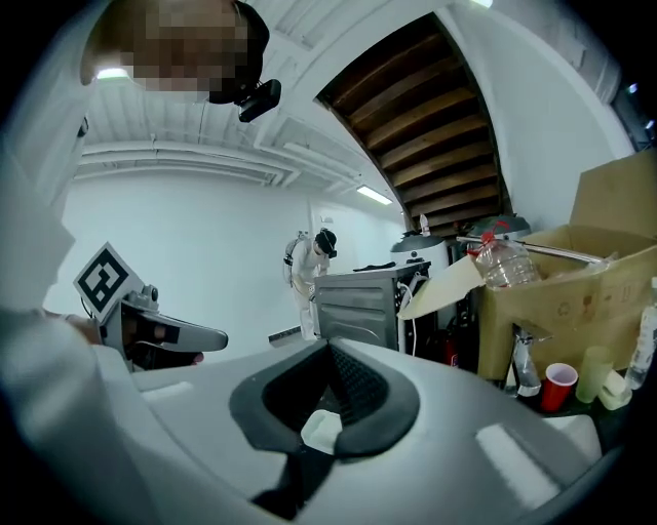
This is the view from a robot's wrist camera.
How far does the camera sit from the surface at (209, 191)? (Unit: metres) 1.582 metres
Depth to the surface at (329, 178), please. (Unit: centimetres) 246.7 centimetres
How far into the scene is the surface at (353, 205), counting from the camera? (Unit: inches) 132.7 inches
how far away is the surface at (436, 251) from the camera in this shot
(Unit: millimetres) 1151 millimetres
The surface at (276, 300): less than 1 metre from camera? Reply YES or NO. NO
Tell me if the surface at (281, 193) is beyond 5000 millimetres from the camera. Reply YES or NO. NO
